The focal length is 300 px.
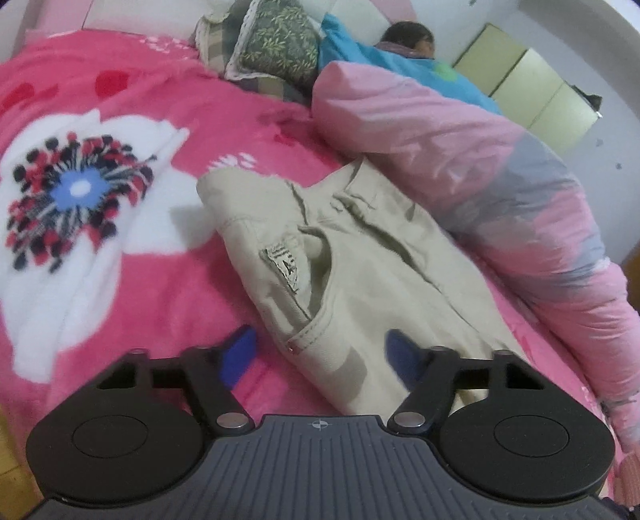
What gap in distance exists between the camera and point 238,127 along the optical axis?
34.4 cm

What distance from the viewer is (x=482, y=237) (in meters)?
0.53

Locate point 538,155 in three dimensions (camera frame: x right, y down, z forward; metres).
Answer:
(0.398, -0.200, 0.418)

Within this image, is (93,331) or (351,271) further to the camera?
(351,271)

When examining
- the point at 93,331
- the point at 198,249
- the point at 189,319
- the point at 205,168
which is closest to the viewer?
the point at 93,331

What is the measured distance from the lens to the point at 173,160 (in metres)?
0.22

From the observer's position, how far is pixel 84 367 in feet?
0.30

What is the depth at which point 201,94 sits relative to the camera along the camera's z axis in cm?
34.5

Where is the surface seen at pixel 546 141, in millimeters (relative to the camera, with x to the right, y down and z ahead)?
(1579, -862, 1533)

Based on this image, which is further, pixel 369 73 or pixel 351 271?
pixel 369 73

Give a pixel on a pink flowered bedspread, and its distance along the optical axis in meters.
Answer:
(120, 223), 0.137 meters

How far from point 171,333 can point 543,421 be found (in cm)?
15.1

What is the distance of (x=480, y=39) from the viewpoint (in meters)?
1.51

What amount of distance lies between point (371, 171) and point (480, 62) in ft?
6.58

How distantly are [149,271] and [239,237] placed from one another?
5.5 centimetres

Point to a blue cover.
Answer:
[380,61]

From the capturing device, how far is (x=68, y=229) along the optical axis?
0.13 m

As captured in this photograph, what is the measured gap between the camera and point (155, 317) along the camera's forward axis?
132 millimetres

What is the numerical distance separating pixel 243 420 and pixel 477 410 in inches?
2.30
